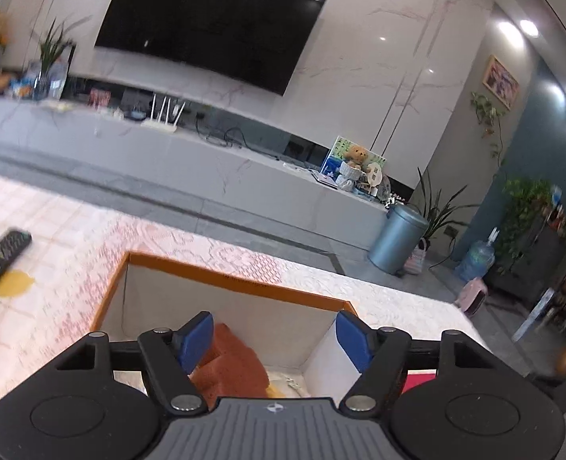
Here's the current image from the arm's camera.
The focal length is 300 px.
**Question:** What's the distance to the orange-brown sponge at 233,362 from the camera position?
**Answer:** 22 centimetres

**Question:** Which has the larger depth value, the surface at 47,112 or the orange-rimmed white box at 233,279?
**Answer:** the surface at 47,112

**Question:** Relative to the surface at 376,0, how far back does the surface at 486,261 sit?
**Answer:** 79 centimetres

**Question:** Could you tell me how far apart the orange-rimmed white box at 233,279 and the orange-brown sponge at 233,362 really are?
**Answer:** 7 centimetres

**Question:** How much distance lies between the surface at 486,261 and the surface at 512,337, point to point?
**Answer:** 73 centimetres

